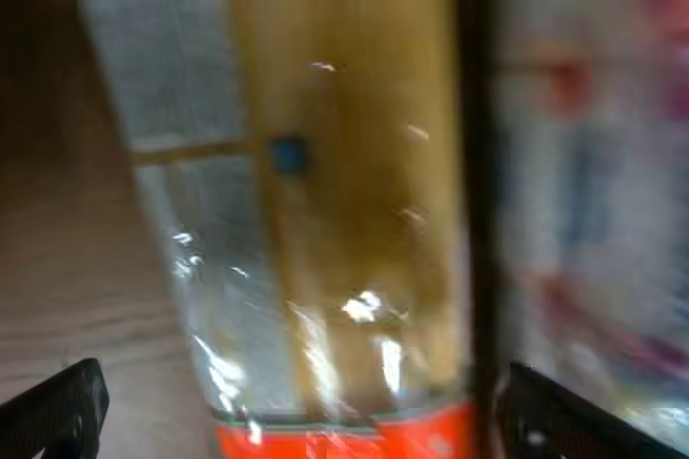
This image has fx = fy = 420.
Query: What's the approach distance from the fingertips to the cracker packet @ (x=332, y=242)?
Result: 1.9 cm
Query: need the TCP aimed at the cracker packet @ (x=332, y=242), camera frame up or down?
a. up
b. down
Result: a.
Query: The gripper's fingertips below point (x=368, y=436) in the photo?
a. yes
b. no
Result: b.
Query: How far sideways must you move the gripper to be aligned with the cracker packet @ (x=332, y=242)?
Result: right: 0.7 cm
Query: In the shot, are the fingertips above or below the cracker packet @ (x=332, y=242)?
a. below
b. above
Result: a.
